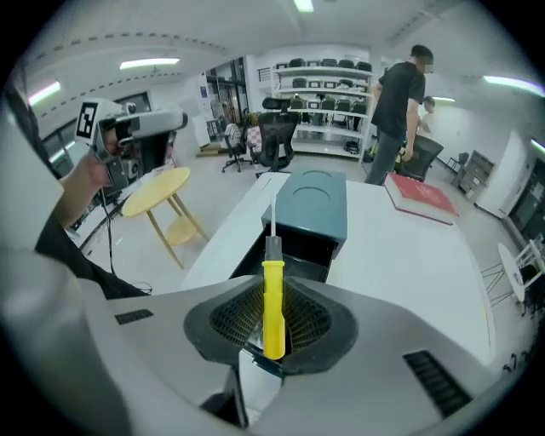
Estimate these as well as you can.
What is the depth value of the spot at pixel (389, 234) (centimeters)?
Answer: 25.6 centimeters
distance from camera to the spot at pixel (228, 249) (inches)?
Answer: 10.6 inches
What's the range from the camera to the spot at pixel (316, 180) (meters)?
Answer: 0.311 meters
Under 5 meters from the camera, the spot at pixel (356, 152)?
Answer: yes
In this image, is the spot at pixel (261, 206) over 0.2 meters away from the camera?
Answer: yes
